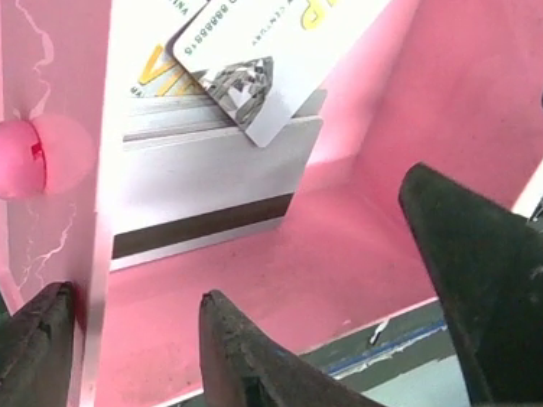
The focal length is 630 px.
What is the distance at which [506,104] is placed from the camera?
226mm

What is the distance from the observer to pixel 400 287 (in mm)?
240

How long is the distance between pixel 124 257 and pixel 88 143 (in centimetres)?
10.9

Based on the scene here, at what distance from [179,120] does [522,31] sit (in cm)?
11.2

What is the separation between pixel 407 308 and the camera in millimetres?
233

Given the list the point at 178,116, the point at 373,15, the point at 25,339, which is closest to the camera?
the point at 25,339

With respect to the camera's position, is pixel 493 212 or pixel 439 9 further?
pixel 439 9

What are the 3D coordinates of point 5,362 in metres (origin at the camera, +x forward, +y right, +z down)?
(0.087, -0.039, 0.024)

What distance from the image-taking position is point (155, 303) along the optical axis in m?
0.208

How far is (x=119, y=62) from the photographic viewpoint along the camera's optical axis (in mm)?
97

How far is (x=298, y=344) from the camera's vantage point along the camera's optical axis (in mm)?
206

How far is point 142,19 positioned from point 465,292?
12.4cm

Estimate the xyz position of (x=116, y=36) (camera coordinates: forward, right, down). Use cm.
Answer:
(9.4, -2.4, -2.6)

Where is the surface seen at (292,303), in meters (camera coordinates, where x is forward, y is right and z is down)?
(0.221, 0.006, 0.035)

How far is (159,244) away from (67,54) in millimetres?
118

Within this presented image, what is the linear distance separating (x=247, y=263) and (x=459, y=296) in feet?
0.236

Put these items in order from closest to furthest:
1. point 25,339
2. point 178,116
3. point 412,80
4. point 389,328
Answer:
1. point 25,339
2. point 178,116
3. point 412,80
4. point 389,328

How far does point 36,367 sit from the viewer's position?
9.2cm

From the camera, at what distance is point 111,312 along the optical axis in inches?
7.88

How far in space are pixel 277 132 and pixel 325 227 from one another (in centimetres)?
5.5

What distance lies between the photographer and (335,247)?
24.9 cm

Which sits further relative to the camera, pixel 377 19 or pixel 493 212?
pixel 377 19

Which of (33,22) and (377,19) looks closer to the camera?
(33,22)
